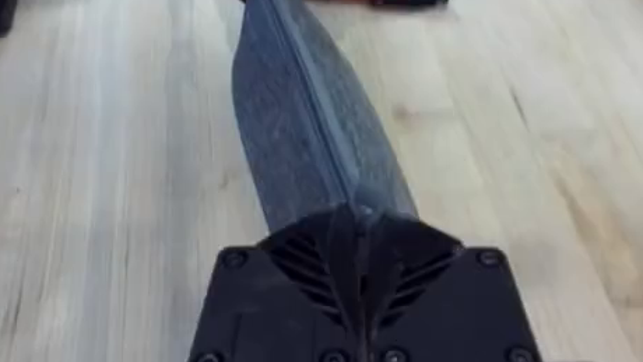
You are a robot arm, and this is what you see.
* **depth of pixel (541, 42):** 39 cm
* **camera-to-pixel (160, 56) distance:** 41 cm
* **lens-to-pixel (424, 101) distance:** 37 cm
